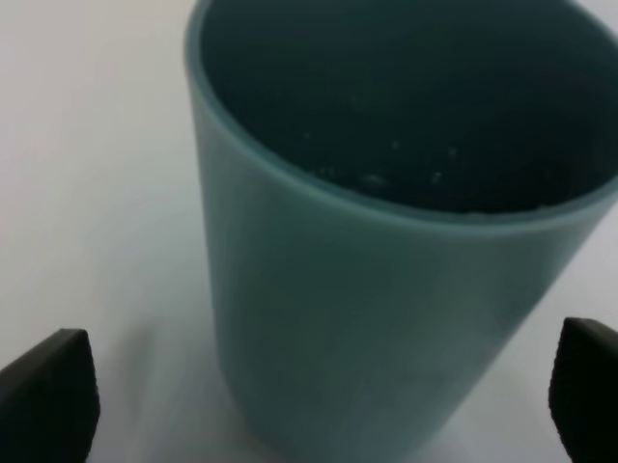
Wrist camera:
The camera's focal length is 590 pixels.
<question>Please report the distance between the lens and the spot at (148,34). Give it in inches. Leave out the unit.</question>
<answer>10.4</answer>
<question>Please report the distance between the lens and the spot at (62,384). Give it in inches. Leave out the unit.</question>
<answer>3.7</answer>
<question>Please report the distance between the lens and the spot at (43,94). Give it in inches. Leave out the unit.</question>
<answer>9.0</answer>
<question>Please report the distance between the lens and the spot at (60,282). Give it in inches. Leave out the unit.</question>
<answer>6.9</answer>
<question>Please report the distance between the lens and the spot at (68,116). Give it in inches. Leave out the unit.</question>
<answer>8.8</answer>
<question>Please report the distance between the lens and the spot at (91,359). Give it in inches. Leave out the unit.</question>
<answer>4.2</answer>
